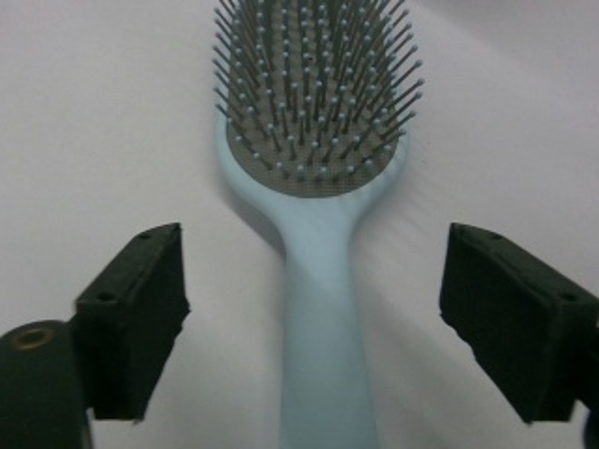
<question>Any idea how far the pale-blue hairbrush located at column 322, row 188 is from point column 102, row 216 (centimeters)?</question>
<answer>Approximately 8.4 centimeters</answer>
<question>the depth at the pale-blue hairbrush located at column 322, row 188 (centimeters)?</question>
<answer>Approximately 14.0 centimeters</answer>
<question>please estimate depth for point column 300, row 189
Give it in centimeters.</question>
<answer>Approximately 14.0 centimeters</answer>
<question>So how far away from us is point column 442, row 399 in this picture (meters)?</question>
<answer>Approximately 0.130 meters</answer>
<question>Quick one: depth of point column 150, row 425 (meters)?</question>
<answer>Approximately 0.124 meters</answer>
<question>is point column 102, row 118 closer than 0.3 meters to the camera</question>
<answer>Yes</answer>
